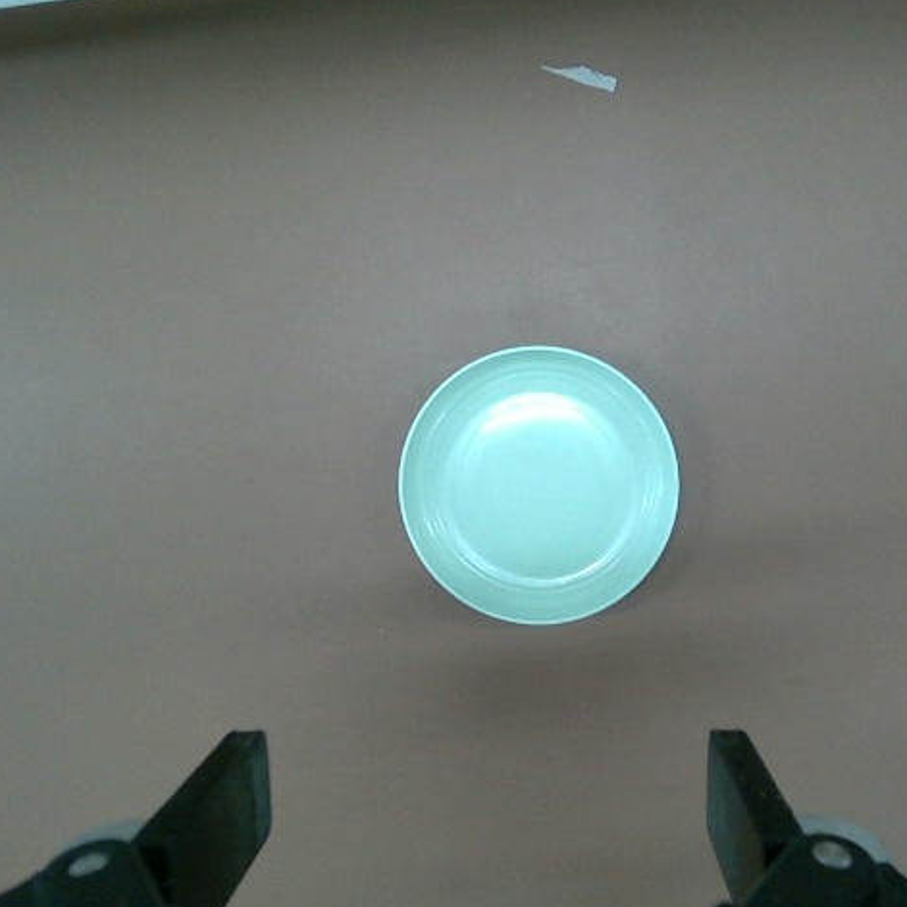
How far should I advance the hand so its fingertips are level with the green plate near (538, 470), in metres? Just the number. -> 0.383
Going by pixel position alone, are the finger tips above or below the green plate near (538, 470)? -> below
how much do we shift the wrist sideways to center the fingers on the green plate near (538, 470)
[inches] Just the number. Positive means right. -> +0.4
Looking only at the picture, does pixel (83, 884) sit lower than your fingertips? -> yes
